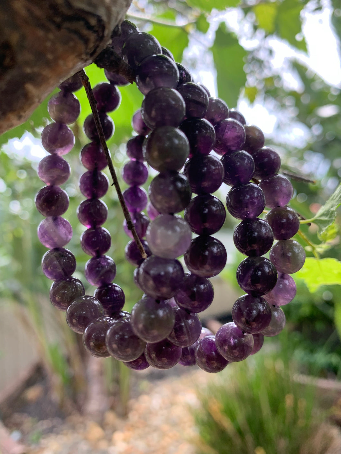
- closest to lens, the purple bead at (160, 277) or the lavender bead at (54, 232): the purple bead
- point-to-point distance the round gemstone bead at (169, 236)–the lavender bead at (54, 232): 3.8cm
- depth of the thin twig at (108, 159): 9.4cm
